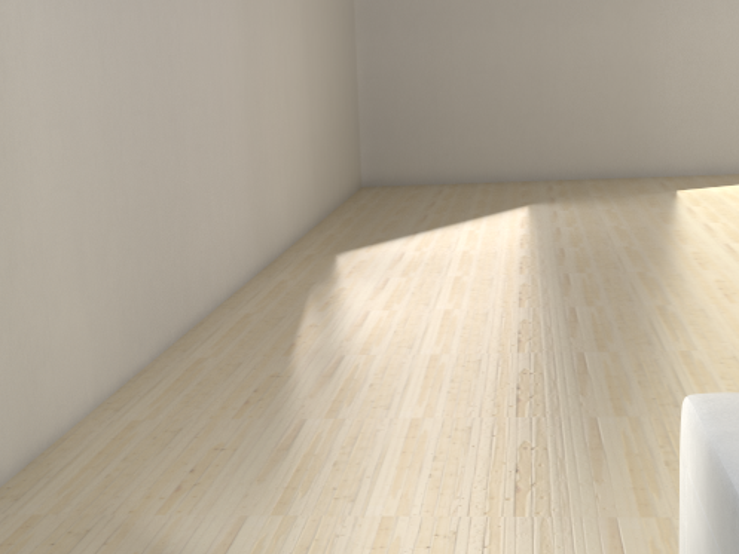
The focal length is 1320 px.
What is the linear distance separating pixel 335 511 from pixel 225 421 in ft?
3.17

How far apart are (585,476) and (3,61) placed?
1.96 meters

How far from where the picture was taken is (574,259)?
7.12 m

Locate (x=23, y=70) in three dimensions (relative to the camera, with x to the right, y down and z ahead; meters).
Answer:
(-1.01, -0.60, 3.82)

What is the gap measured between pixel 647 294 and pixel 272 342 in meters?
1.79

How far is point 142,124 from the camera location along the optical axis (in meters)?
5.01

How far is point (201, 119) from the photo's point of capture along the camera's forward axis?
5934 millimetres

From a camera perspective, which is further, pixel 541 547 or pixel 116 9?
pixel 116 9

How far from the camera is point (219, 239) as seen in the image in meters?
6.22

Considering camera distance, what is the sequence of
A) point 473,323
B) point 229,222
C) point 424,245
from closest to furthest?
point 473,323 < point 229,222 < point 424,245

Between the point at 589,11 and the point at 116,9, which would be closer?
the point at 116,9

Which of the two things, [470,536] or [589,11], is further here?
[589,11]

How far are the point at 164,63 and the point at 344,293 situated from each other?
1565mm

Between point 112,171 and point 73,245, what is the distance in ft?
1.64

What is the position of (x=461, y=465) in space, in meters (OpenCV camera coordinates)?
(0.25, 0.52, 3.60)

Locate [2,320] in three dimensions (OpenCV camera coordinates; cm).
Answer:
(-101, 12, 361)

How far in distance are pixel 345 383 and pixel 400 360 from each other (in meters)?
0.39

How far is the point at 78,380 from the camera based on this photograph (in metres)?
4.20

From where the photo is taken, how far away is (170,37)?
5.45 m

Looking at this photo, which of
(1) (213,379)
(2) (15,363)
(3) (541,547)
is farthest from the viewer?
(1) (213,379)

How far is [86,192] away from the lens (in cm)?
435

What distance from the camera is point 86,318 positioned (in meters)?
4.31

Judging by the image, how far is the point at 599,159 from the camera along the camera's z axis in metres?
11.5
